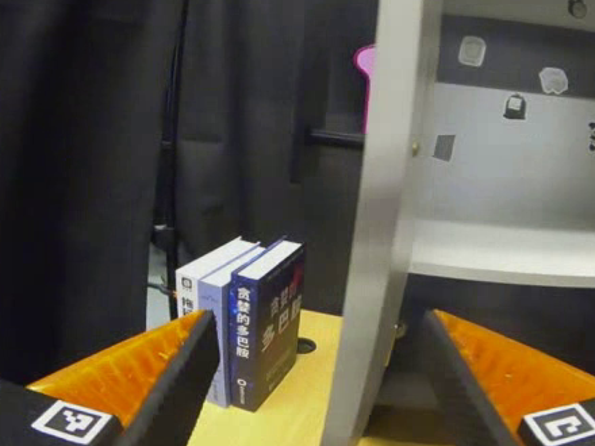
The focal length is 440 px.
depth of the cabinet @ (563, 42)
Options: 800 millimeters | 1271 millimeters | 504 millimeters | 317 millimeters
504 millimeters
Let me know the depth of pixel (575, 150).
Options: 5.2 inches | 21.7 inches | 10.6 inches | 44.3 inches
21.7 inches
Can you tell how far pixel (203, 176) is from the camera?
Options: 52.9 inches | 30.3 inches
30.3 inches
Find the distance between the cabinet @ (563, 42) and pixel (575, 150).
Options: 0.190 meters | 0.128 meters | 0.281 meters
0.190 meters
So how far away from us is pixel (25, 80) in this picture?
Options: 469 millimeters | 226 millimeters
469 millimeters
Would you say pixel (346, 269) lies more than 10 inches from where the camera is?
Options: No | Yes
Yes
